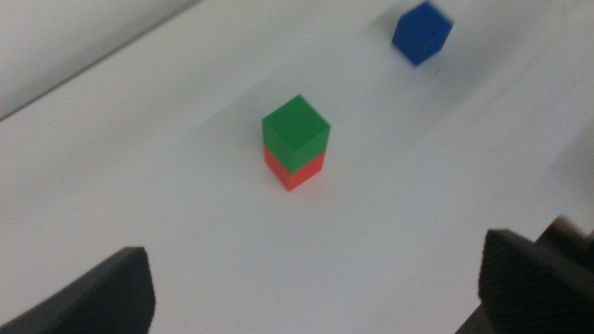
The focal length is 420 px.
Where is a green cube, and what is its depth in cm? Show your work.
Pixel: (295, 129)
Opposite edges: (278, 109), (314, 157)
Apparent size = sqrt((314 - 278)^2 + (157 - 109)^2) = 60 px
True size ≈ 6.4 cm
Depth = focal length * true size / apparent size = 420 * 6.4 / 60 = 44.8 cm
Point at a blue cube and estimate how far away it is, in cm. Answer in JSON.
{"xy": [423, 27], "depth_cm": 56.2}
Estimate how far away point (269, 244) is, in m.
0.467
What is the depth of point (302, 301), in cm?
44.3
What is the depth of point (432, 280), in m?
0.460
